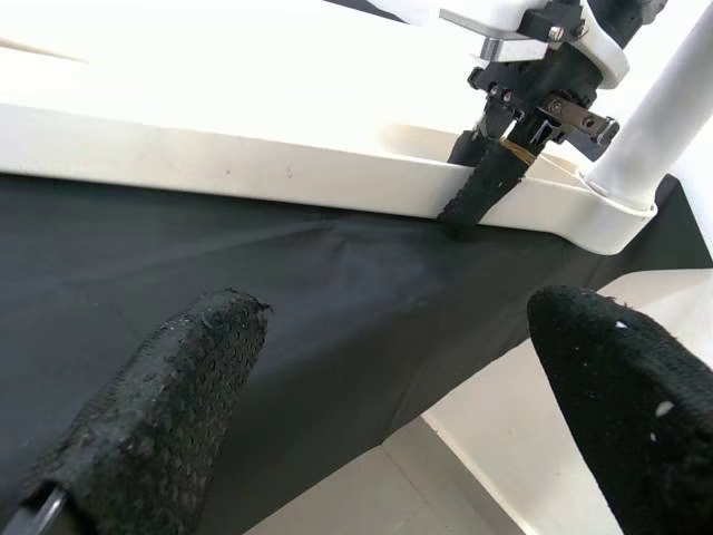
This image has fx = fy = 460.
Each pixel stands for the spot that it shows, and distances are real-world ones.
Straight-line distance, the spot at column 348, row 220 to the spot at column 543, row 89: 12.4 cm.
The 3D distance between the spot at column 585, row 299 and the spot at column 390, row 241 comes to 18.5 cm.
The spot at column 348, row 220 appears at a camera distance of 26.1 cm.
